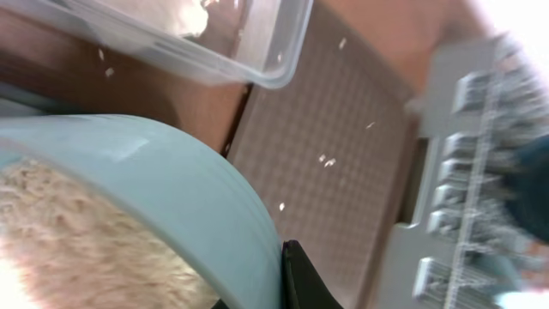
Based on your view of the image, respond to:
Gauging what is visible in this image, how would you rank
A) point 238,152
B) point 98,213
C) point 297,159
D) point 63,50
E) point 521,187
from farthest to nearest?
1. point 521,187
2. point 297,159
3. point 238,152
4. point 63,50
5. point 98,213

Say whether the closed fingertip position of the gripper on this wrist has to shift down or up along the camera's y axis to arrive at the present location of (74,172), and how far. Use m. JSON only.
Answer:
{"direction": "up", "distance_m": 0.030}

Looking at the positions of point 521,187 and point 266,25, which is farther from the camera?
point 521,187

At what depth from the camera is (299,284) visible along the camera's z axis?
0.207 feet

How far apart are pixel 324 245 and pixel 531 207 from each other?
0.43m

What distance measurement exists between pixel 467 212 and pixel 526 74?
0.960 ft

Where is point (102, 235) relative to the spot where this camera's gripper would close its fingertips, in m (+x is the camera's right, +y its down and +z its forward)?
(-0.059, -0.006, 0.000)

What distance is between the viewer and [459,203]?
0.39m

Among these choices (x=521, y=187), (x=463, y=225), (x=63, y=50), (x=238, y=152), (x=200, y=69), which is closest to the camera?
(x=63, y=50)

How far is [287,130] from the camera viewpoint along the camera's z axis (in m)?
0.32

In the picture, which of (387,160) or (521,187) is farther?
(521,187)

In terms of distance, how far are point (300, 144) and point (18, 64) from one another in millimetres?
257

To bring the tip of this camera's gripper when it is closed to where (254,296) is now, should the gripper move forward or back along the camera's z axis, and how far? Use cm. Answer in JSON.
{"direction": "back", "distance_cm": 3.6}

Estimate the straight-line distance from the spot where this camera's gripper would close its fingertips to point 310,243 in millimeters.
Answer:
277

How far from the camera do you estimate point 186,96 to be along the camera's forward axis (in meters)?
0.26

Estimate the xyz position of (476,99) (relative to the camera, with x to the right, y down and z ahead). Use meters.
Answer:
(0.299, -0.084, 0.413)

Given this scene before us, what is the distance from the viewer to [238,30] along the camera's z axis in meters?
0.27

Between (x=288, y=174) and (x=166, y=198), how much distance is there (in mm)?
270

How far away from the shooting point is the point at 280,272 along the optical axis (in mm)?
79

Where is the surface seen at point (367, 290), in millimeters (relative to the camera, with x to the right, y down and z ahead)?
(139, 207, 424)

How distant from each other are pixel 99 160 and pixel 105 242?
5.3 centimetres

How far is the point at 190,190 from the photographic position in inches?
2.72

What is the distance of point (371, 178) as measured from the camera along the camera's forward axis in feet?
1.36

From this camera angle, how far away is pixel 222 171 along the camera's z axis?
91mm

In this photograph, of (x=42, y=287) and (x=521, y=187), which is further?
(x=521, y=187)

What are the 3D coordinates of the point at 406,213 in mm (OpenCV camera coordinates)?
(209, 93, 447)

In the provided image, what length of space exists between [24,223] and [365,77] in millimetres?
386
